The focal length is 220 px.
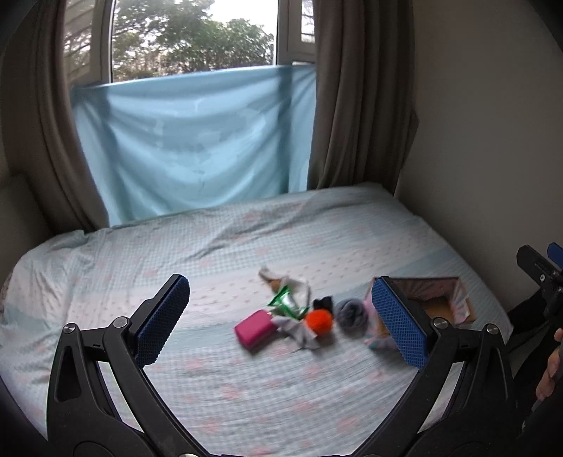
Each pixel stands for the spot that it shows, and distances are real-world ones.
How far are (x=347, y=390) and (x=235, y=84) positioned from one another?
3.922 feet

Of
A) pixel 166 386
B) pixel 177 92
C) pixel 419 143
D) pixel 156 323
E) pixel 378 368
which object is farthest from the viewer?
pixel 419 143

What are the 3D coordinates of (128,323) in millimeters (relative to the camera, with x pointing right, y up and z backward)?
(-62, -43, -63)

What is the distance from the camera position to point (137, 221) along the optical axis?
839mm

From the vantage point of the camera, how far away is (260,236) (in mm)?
808

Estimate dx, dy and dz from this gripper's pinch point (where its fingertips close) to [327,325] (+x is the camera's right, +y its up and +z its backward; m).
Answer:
(0.110, -0.231, -0.346)

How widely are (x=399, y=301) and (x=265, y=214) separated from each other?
78.6 centimetres

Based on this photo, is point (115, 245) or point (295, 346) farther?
point (115, 245)

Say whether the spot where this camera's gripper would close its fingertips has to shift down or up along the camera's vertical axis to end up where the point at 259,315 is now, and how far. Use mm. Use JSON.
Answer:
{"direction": "down", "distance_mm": 218}

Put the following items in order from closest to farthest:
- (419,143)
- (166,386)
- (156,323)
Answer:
(156,323) < (166,386) < (419,143)

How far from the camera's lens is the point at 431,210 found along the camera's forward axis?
95.3cm

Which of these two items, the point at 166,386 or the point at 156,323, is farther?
the point at 166,386

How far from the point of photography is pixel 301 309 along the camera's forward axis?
53.0 cm

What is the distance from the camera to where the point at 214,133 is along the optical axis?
96.5 cm

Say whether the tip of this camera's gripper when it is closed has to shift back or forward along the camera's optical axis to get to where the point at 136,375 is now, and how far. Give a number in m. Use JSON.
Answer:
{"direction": "back", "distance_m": 0.090}

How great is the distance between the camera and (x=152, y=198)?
1.012 metres

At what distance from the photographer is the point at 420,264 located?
686 millimetres

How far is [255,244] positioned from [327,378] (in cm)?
51.1

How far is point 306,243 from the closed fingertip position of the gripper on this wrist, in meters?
0.663

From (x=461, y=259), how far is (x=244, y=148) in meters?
1.165

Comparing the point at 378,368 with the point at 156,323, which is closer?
the point at 156,323

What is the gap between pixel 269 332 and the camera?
19.31 inches

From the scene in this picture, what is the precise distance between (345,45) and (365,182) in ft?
2.335

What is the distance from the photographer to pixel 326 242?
2.602 feet

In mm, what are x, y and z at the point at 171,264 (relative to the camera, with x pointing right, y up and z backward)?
(-389, -167, -678)

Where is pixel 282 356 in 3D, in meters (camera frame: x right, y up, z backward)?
(-0.001, -0.344, -0.457)

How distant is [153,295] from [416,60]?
158.2cm
